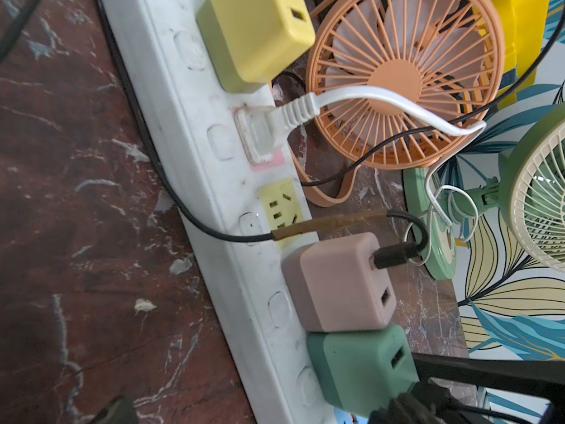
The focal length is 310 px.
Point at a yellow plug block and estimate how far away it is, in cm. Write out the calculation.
Position in the image: (251, 16)
Edges: (205, 42), (305, 4)
Span in the image = sqrt((305 - 205)**2 + (42 - 4)**2) = 107 px
True span ~ 5.0 cm
Depth = focal length * true span / span in the image = 310 * 5.0 / 107 = 14.5 cm
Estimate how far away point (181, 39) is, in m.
0.142
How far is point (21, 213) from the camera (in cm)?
11.0
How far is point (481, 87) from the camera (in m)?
0.201
